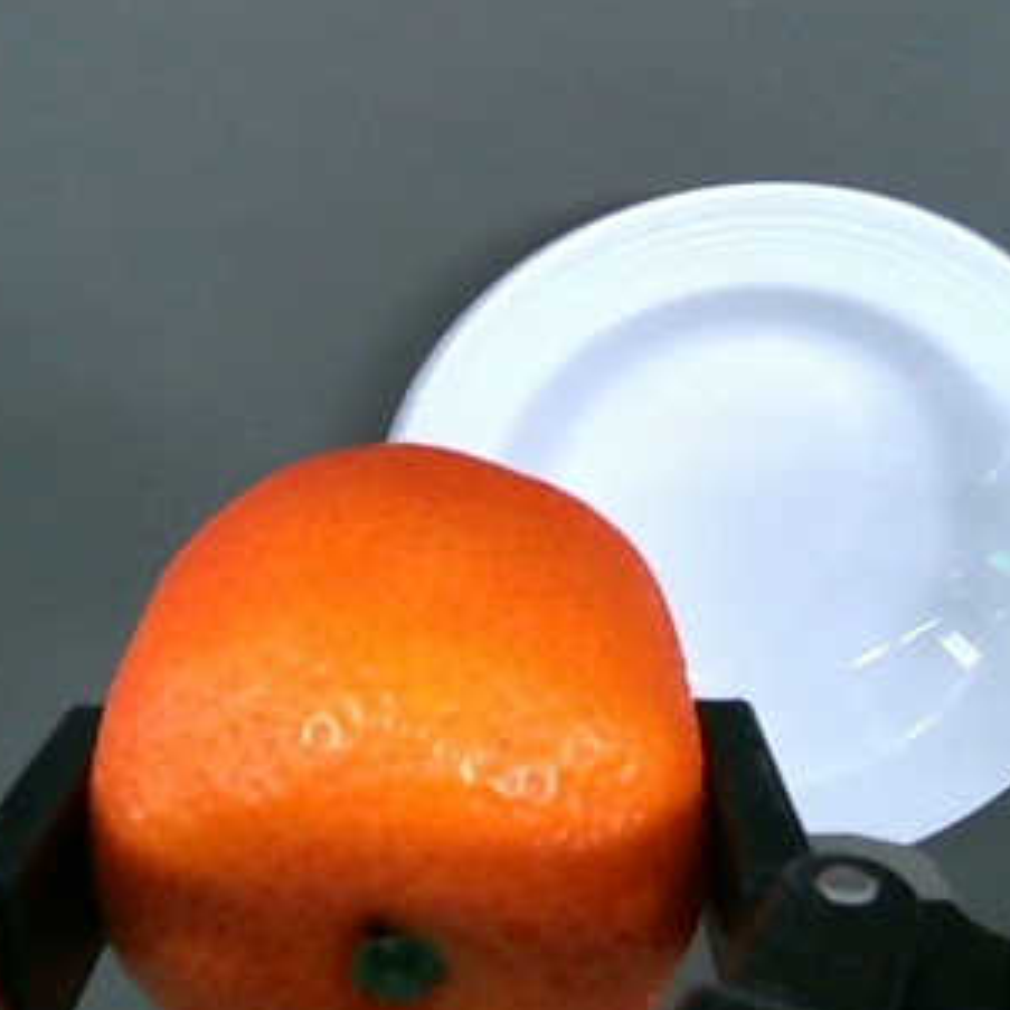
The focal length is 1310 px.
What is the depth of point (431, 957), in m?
0.122
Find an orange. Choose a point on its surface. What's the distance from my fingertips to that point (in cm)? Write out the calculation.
Where the fingertips would meet: pixel (415, 814), depth ≈ 16.4 cm
Orange: pixel (400, 817), depth ≈ 11.9 cm
Ahead = object depth − fingertip depth = 11.9 − 16.4 = -4.5 cm
Right of the fingertips ≈ 0.2 cm
Down from the fingertips ≈ -1.7 cm
Distance = √(ahead² + right² + down²) = √((-4.5)² + 0.2² + (-1.7)²) = 4.8 cm
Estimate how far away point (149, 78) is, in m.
0.384
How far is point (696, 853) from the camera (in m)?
0.133
